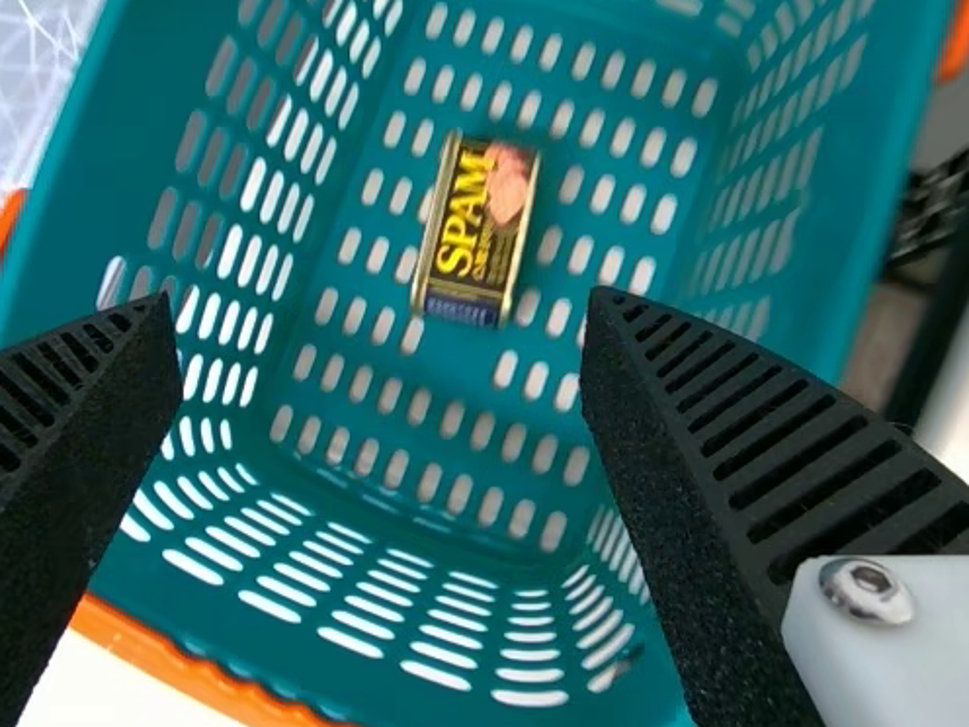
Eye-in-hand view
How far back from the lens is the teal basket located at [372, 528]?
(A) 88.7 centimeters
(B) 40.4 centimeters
B
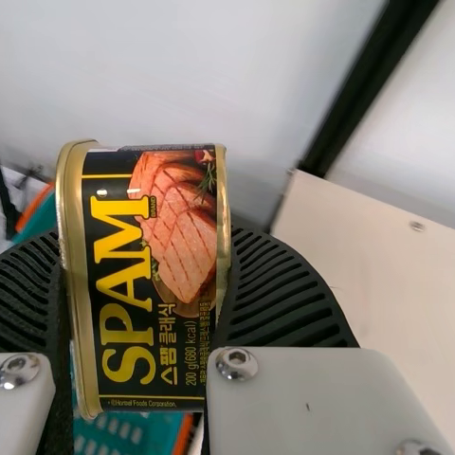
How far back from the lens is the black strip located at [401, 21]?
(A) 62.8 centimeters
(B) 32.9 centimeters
B
